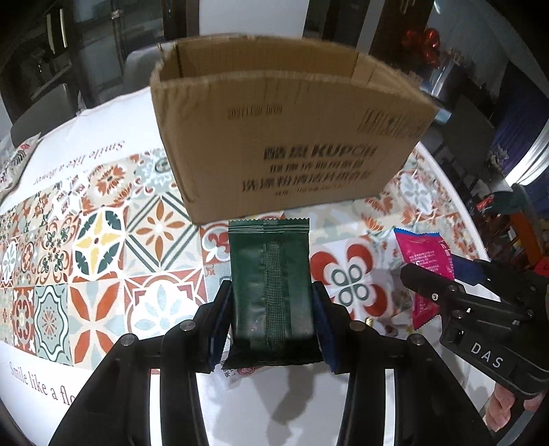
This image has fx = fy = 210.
In three-dimensional space, how far apart are the spot at pixel x=364, y=244 and the spot at pixel x=270, y=242, in meters? Format: JSON
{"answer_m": 0.144}
Is the spot at pixel x=238, y=68 or is the spot at pixel x=270, y=242 the farther one from the camera? Format: JSON
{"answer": "spot at pixel x=238, y=68"}
At what distance from the camera does the spot at pixel x=376, y=284 appear, in meters? Format: JSON
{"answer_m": 0.202}
Please compute the straight-line distance between the spot at pixel x=238, y=68 and the spot at pixel x=376, y=284. [meters] Format: JSON
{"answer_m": 0.287}
How far off is the spot at pixel x=245, y=105 from the spot at pixel x=360, y=267, in meters? Format: JSON
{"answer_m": 0.187}
Looking at this photo, is the spot at pixel x=364, y=244 farther from the camera than the spot at pixel x=245, y=105? Format: JSON
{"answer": true}
I'm checking: the spot at pixel x=360, y=267 further than 0.3 m from the camera? Format: JSON
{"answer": false}
Find the depth of the spot at pixel x=257, y=115. [meters] Format: JSON
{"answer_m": 0.112}
